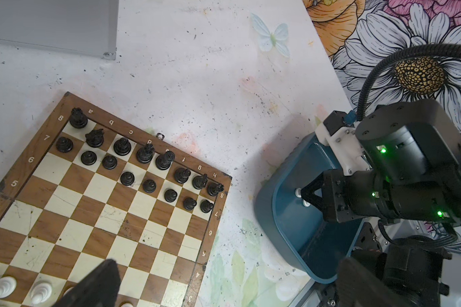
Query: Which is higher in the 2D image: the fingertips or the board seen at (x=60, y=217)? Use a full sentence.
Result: The board seen at (x=60, y=217) is higher in the 2D image.
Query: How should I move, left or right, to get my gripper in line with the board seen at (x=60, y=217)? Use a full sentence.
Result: The lateral correction needed for the board seen at (x=60, y=217) is to the left.
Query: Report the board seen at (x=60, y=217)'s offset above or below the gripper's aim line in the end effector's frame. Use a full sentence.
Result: The gripper's vertical error to the board seen at (x=60, y=217), expressed in its own frame, is 8.4 centimeters down.
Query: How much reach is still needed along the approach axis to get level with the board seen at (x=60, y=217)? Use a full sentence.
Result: Ignoring sideways offset, the board seen at (x=60, y=217) is ahead of the fingertips along the approach axis by 12.1 centimeters.
